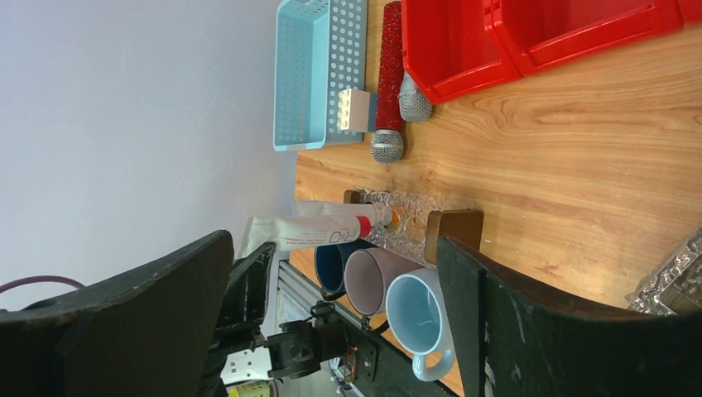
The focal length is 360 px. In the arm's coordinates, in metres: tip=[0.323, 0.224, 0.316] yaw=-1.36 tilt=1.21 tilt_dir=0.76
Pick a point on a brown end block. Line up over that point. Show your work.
Brown end block: pixel (457, 223)
Where the gripper would land: (611, 223)
Gap right in the image: about -0.136 m
Gap up in the image: about -0.001 m
Image right, in the arm's axes = (cos(yaw), sin(yaw)) = (cos(-1.36), sin(-1.36)) = (0.209, -0.978)
Image up, in the arm's axes = (-sin(yaw), cos(yaw)) = (0.978, 0.209)
Move = gap right * image right + gap up * image up = -0.136 * (0.209, -0.978) + (-0.001) * (0.978, 0.209) = (-0.029, 0.133) m
Goal = tip + move = (0.323, 0.224) + (-0.029, 0.133) = (0.294, 0.357) m
Length of the move = sqrt((-0.029)^2 + 0.133^2) = 0.136 m
Already lined up (within 0.02 m)? 0.136 >= 0.02, so no
